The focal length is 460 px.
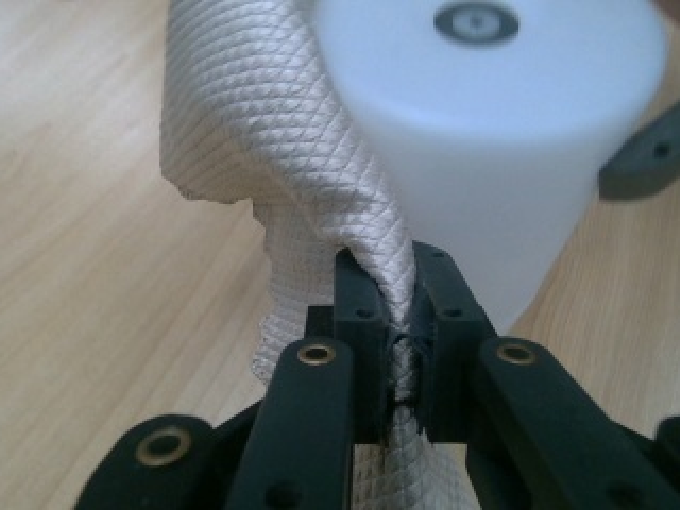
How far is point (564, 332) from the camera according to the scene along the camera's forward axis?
18.8 centimetres

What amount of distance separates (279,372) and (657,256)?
206 mm

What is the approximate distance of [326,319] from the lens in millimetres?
89

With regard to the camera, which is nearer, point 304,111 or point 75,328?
point 304,111

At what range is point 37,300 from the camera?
20.9 centimetres

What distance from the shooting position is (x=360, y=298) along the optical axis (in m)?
0.083

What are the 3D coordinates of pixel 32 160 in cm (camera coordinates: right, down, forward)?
(-17.3, -5.3, 25.7)

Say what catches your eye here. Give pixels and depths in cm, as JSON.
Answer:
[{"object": "cloth", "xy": [285, 137], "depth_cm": 8.4}]

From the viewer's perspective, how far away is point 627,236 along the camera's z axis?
0.693 feet

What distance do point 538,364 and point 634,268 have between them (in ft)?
0.554

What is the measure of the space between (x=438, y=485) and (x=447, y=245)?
5.0 cm

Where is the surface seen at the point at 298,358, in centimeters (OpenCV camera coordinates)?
(-0.6, 1.6, 7.1)

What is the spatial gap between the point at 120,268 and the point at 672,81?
0.322m

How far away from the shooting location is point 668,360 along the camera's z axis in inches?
7.10

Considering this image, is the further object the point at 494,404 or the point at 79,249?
the point at 79,249

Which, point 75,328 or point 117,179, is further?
point 117,179

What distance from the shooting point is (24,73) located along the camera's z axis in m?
0.300

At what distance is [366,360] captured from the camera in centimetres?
7.7
